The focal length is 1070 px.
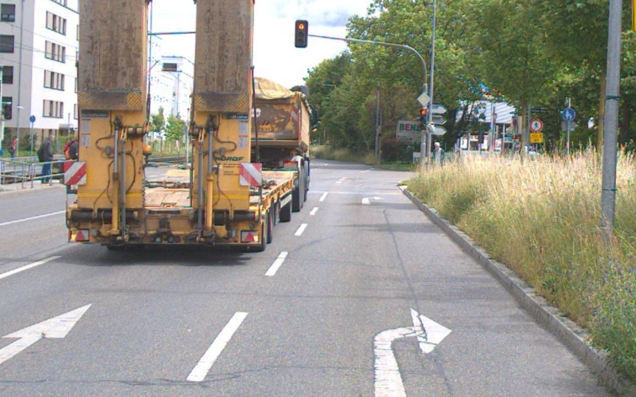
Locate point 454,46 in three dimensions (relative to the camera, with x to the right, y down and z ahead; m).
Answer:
(9.37, -10.03, 73.39)

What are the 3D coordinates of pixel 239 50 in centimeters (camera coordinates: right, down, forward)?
(-101, -182, 1382)

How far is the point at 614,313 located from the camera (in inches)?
263

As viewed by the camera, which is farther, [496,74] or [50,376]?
[496,74]

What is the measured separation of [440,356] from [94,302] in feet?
13.4

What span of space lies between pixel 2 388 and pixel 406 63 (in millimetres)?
71629

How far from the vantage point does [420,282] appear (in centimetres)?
1256

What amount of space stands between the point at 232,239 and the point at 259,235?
1.19 ft

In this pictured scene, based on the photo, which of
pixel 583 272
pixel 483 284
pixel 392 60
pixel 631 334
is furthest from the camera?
pixel 392 60

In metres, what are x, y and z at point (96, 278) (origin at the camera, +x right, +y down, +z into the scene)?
(-2.58, 0.89, 12.86)

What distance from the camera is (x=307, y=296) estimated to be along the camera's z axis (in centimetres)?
1142

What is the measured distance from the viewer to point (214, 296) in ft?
37.0

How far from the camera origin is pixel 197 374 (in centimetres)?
755

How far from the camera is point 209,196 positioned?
13916 mm

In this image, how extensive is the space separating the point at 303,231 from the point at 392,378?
12.2 meters

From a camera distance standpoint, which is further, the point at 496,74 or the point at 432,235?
the point at 496,74

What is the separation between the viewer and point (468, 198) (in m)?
20.3

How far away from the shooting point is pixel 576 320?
882 cm

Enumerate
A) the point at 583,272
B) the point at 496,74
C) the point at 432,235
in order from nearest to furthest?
1. the point at 583,272
2. the point at 432,235
3. the point at 496,74

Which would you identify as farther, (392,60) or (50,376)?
(392,60)

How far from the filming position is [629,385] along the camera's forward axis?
266 inches

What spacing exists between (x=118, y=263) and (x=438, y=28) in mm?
62551

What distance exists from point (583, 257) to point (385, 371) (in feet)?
9.43
